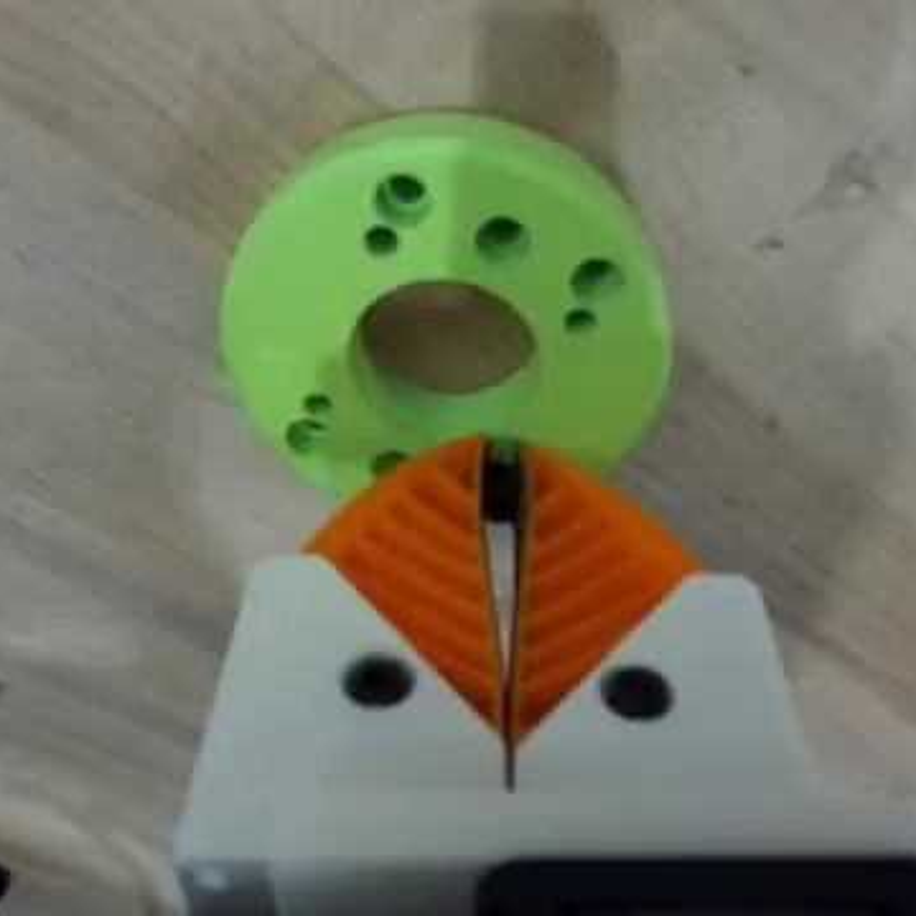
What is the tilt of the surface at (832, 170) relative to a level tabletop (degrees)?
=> 0°.
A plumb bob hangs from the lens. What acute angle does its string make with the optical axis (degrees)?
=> 37°.
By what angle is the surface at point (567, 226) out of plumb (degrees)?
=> 88°.
